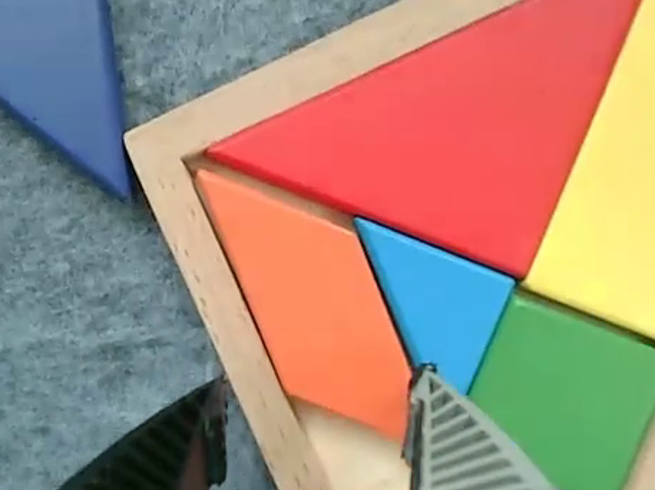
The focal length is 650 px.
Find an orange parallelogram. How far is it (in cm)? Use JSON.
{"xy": [307, 304], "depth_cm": 12.9}
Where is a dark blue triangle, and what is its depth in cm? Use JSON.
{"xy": [33, 53], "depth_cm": 12.8}
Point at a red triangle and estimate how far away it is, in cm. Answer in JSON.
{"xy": [449, 132], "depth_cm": 12.5}
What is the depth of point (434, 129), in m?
0.125
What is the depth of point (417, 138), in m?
0.126
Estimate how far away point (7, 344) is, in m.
0.142
